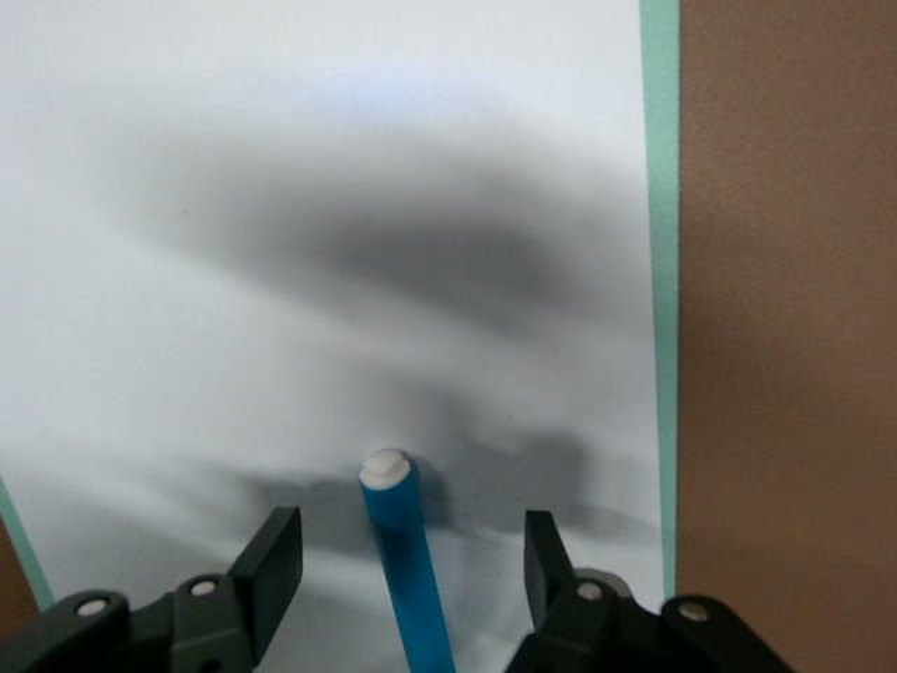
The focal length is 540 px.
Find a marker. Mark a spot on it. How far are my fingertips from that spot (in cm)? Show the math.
Where the fingertips would meet: pixel (416, 536), depth ≈ 16.4 cm
Marker: pixel (400, 526), depth ≈ 16.1 cm
Ahead = object depth − fingertip depth = 16.1 − 16.4 = -0.3 cm
Right of the fingertips ≈ -0.5 cm
Down from the fingertips ≈ -0.4 cm
Straight-line distance = √(ahead² + right² + down²) = √((-0.3)² + (-0.5)² + (-0.4)²) = 0.7 cm
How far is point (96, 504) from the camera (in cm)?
17.7
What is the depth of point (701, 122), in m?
0.140
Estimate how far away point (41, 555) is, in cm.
18.4
